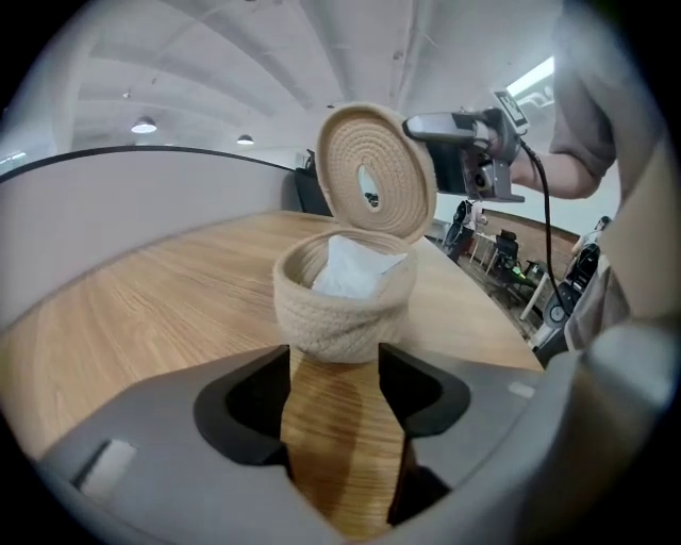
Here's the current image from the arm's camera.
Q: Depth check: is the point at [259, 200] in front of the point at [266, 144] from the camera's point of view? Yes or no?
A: yes
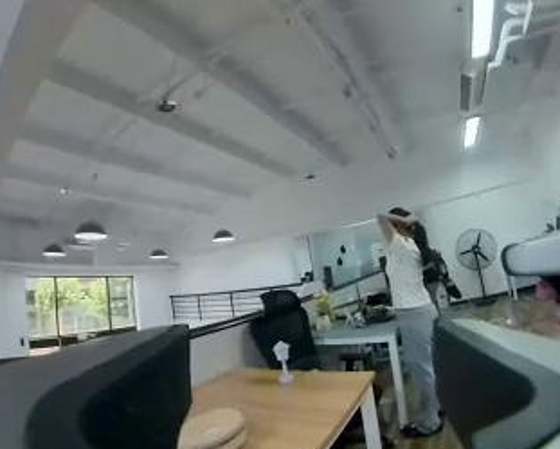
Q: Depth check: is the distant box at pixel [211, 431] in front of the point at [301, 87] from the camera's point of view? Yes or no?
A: yes
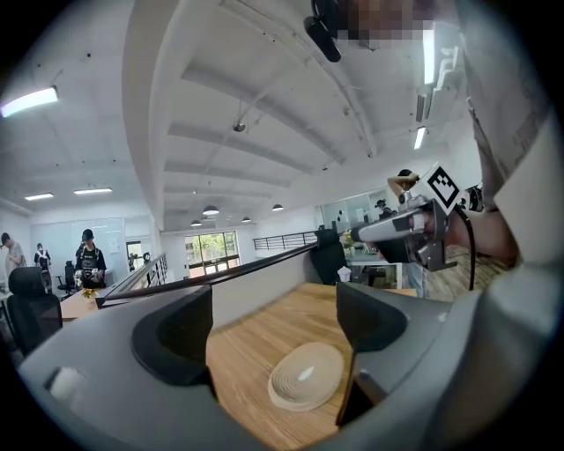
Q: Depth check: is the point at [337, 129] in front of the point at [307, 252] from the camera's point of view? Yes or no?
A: no
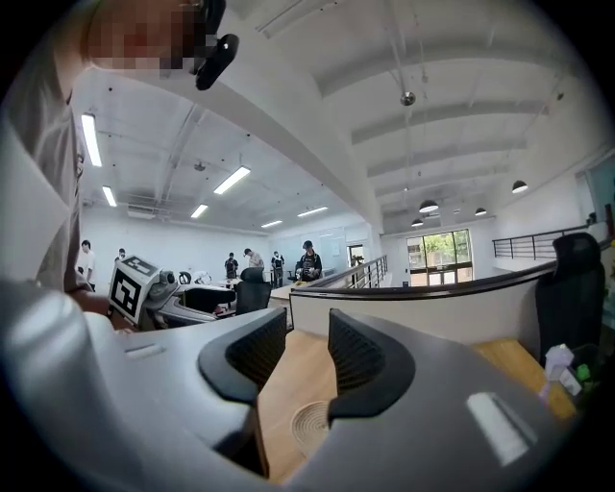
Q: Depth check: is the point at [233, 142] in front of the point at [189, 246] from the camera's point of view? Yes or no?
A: yes
